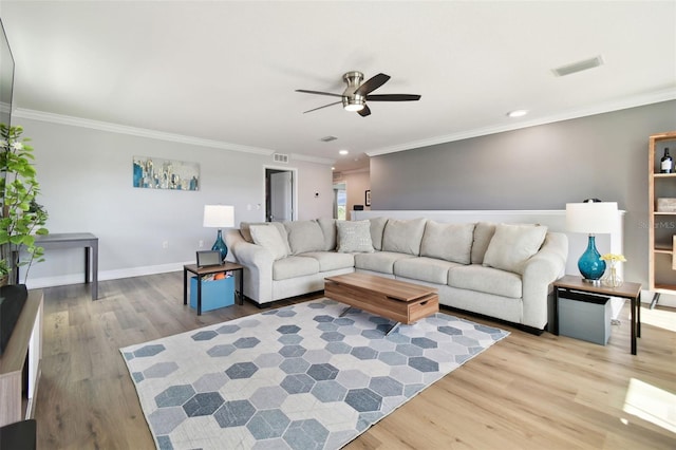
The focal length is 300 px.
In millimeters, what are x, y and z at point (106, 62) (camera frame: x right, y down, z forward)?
(-2054, -1436, 2625)

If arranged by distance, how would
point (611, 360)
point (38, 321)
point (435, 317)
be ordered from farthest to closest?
point (435, 317) > point (611, 360) > point (38, 321)

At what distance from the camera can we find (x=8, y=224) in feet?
4.67

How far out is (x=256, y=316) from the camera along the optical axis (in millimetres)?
3043

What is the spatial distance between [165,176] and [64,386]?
3952 millimetres

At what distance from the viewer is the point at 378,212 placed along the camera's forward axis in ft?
19.1

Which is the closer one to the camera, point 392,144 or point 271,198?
point 392,144

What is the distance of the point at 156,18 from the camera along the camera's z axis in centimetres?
203

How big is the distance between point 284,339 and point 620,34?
3504mm

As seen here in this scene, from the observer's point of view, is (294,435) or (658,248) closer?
(294,435)

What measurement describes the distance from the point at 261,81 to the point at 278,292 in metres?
2.25

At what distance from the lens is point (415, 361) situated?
2148 millimetres

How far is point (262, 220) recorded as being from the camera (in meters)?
6.50

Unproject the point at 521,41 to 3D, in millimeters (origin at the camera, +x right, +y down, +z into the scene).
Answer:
(1417, -1417, 2291)

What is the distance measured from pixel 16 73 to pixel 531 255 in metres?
5.27

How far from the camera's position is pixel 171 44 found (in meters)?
2.34

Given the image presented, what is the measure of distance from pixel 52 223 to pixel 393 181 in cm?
562

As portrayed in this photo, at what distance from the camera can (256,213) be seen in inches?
252

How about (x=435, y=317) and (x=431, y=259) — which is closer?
(x=435, y=317)

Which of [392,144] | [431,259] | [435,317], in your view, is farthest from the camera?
[392,144]

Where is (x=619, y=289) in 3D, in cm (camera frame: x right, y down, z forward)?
(227, 52, 239)

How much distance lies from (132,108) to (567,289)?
17.1 ft

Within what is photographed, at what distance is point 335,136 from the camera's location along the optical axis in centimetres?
529
